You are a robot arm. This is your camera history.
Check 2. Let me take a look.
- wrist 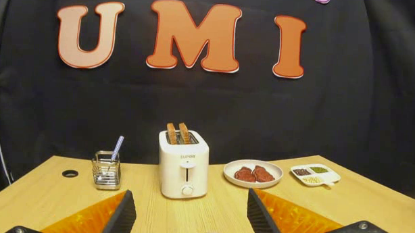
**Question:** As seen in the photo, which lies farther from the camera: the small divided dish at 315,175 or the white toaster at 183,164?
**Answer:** The small divided dish

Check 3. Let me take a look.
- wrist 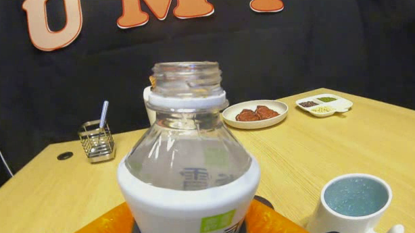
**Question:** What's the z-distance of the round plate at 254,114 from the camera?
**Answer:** Approximately 615 mm

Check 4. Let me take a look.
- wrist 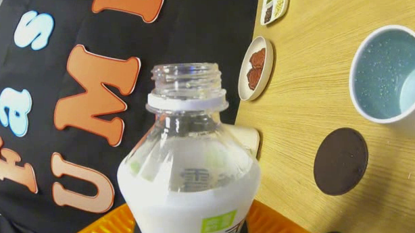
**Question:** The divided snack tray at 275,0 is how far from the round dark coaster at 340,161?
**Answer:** Approximately 560 mm

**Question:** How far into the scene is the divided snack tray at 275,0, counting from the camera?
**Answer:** Approximately 557 mm

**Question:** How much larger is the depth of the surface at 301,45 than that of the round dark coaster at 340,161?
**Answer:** Approximately 171 mm

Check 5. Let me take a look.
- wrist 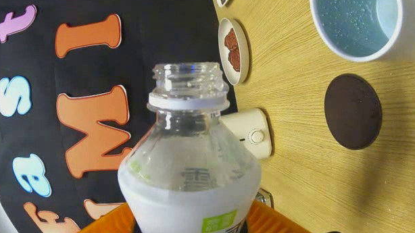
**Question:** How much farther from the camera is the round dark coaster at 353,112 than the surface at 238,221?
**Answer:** Approximately 123 mm

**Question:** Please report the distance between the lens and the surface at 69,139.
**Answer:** Approximately 718 mm

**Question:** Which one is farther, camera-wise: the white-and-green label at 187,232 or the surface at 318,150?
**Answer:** The surface at 318,150

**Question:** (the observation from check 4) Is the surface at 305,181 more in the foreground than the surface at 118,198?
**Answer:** Yes

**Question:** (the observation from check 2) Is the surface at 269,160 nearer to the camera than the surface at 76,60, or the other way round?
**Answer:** The surface at 76,60

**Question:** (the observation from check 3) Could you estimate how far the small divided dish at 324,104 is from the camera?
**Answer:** Approximately 600 mm

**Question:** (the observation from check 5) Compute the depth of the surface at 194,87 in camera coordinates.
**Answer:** Approximately 84 mm

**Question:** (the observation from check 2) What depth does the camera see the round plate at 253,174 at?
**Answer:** Approximately 653 mm

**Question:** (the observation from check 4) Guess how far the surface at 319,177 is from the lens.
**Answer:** Approximately 268 mm

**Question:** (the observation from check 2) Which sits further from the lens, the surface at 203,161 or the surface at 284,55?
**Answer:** The surface at 284,55

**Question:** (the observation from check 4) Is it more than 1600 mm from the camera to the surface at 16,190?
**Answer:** No

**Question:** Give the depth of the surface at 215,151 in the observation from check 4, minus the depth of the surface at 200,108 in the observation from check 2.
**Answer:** -712 mm

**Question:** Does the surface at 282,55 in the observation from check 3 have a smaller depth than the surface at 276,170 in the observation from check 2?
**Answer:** No

